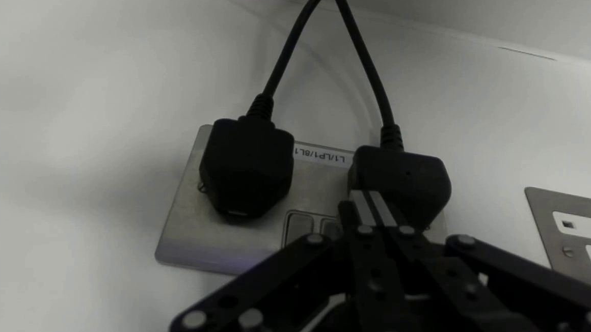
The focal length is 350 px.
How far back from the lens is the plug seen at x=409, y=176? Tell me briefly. It's roughly 17 cm from the lens.
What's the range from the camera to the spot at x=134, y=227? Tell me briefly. That's 16 cm.
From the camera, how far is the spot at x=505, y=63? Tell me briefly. 31 cm from the camera.
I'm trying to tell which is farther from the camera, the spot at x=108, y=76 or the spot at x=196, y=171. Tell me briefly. It would be the spot at x=108, y=76.
